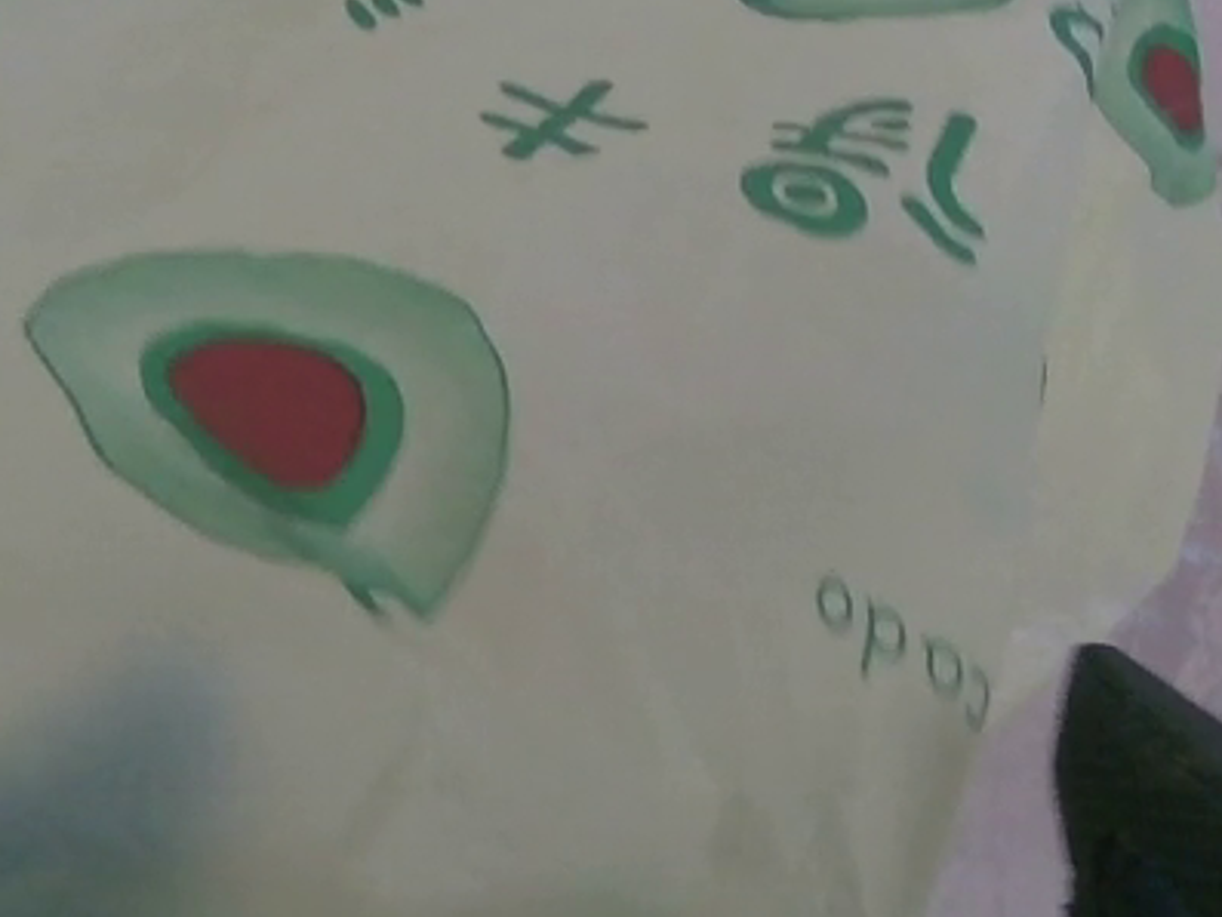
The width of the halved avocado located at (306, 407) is 5.9 cm.
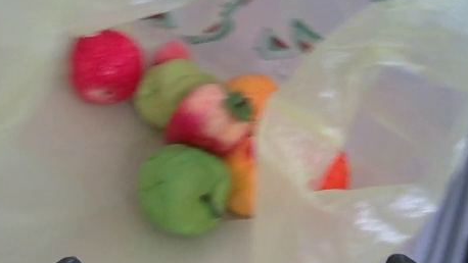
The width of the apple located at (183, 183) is 6.8 cm.
